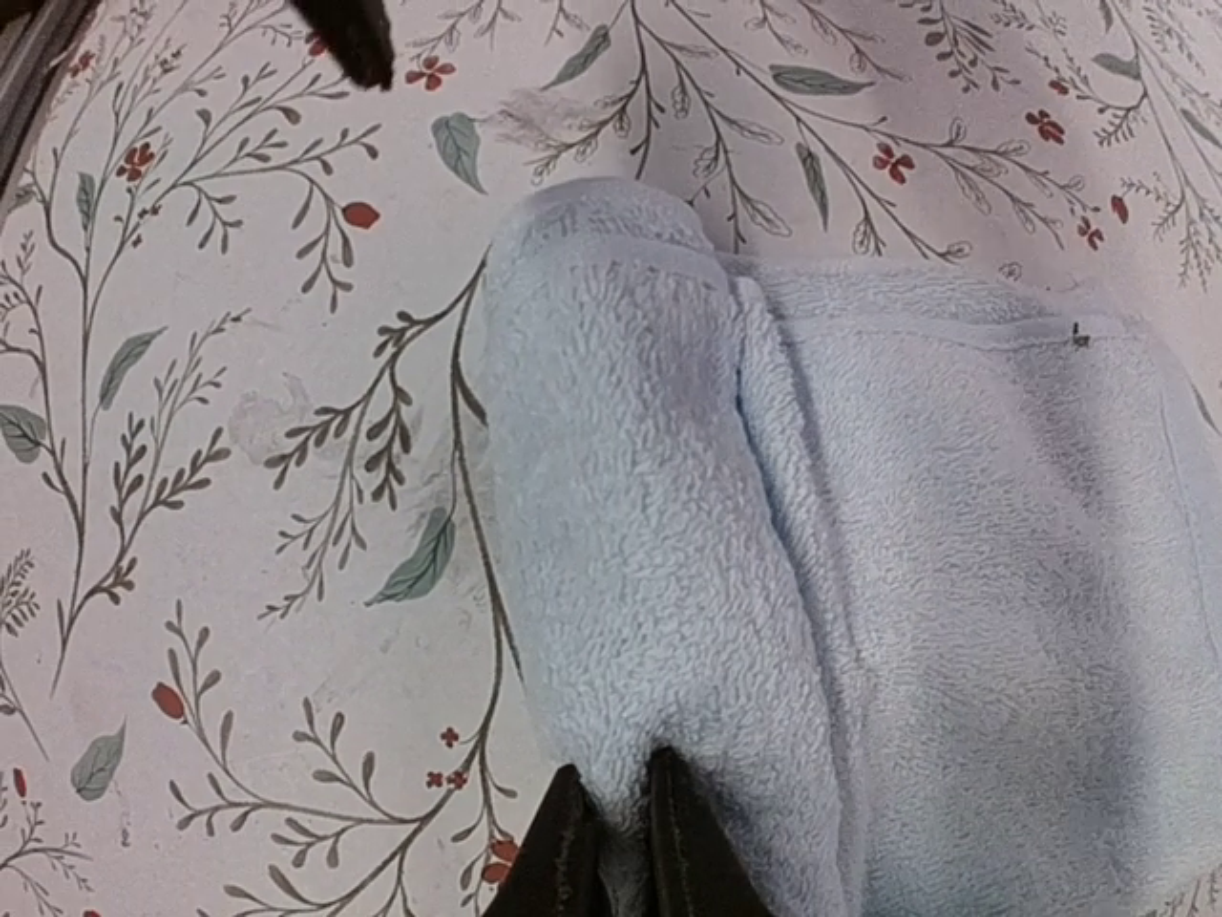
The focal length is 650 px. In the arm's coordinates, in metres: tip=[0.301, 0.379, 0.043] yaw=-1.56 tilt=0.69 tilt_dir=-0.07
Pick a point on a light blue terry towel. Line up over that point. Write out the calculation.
Light blue terry towel: pixel (860, 535)
Going straight down, the gripper lands at: (622, 786)
Offset right in the image: about 0.051 m
Offset up in the image: about 0.041 m
Image right, in the arm's axes = (cos(yaw), sin(yaw)) = (cos(-1.56), sin(-1.56)) = (0.011, -1.000)
Image up, in the arm's axes = (-sin(yaw), cos(yaw)) = (1.000, 0.011)
Move = offset right * image right + offset up * image up = 0.051 * (0.011, -1.000) + 0.041 * (1.000, 0.011) = (0.042, -0.051) m
Target = tip + move = (0.301, 0.379) + (0.042, -0.051) = (0.343, 0.328) m
Length of the move = sqrt(0.042^2 + (-0.051)^2) = 0.066 m
Lined up to begin with (within 0.02 m)? 0.066 >= 0.02, so no
